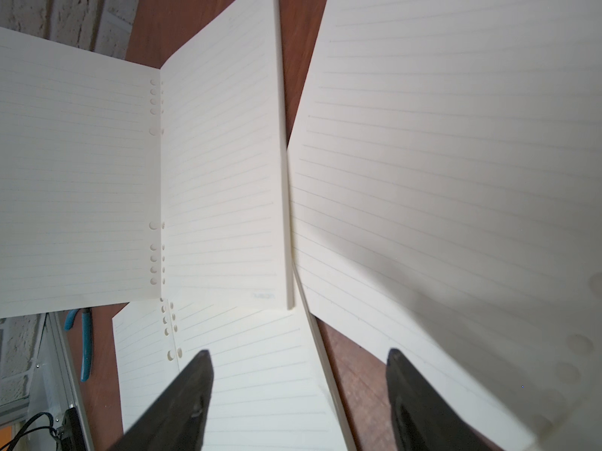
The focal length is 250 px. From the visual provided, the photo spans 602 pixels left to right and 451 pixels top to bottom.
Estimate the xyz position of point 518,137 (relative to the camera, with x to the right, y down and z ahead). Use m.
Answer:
(0.079, -0.030, 0.090)

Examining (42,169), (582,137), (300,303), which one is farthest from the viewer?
(42,169)

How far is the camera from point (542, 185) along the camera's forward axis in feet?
0.282

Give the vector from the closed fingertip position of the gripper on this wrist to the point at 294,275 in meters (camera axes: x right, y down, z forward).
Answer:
(-0.006, -0.023, 0.052)

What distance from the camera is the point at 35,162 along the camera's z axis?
0.638 feet

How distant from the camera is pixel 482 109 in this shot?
0.316ft

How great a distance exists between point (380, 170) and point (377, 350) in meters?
0.079

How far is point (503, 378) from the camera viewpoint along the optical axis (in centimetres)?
9.1

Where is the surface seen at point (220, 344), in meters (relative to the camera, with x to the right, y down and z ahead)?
(-0.059, 0.081, 0.187)

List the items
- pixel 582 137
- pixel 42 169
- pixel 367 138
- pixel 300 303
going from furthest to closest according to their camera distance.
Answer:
pixel 42 169
pixel 300 303
pixel 367 138
pixel 582 137

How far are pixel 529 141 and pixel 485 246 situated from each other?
0.037 m

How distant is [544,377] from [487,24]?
0.121m

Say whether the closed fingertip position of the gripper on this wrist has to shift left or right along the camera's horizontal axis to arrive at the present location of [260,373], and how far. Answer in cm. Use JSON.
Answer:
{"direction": "left", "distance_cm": 2.8}

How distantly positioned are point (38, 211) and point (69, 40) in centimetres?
31.3

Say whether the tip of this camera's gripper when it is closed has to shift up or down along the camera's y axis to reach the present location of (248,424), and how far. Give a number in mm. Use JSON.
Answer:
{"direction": "down", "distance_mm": 73}

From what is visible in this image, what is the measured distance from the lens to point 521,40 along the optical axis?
0.294 feet

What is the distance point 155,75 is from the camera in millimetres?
249

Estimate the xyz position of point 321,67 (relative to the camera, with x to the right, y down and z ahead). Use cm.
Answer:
(1.2, -8.2, 14.0)

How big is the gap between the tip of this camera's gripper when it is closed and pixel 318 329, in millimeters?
46

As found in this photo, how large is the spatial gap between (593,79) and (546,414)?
0.341 ft

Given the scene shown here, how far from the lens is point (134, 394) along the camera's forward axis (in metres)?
0.271

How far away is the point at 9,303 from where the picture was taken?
0.181 m

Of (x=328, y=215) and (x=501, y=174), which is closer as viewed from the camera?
(x=501, y=174)

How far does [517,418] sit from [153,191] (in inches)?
10.94

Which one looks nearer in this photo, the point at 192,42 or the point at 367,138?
the point at 367,138

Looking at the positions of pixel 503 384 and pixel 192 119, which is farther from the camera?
pixel 192 119

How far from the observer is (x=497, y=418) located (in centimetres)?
9.2
